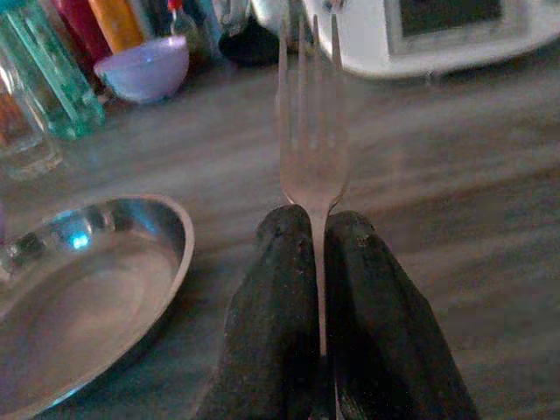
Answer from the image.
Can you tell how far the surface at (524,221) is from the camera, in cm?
roughly 17.2 cm
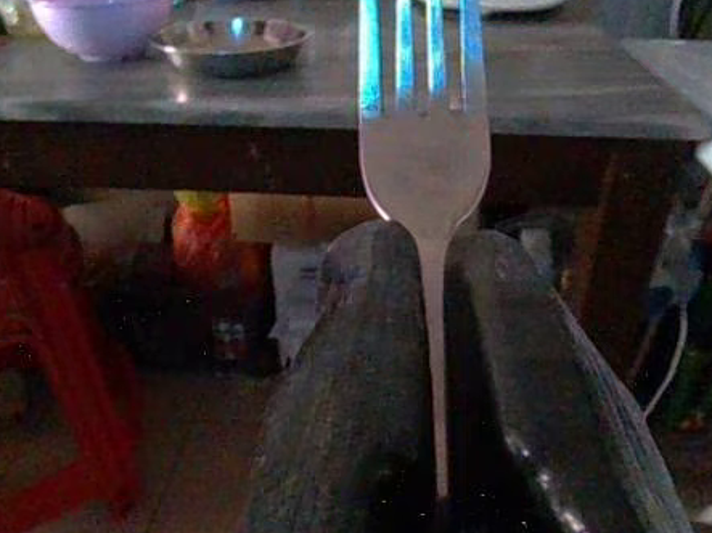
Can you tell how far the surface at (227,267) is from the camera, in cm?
roughly 119.9 cm
